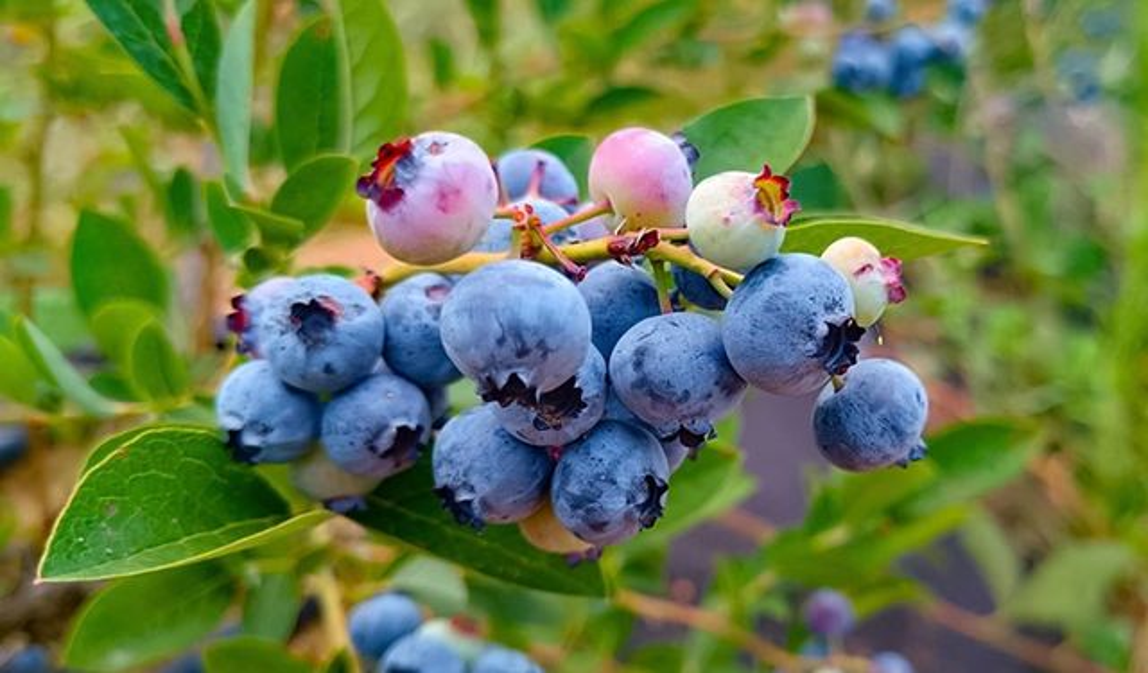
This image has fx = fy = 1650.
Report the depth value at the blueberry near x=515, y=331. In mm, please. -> ~168 mm
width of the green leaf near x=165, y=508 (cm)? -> ~1.6 cm
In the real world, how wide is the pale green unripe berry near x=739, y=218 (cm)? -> ~1.0 cm
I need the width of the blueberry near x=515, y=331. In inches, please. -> ~0.6 in
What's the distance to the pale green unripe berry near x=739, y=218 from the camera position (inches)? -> ~6.9 in
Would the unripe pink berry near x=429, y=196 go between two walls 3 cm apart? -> yep
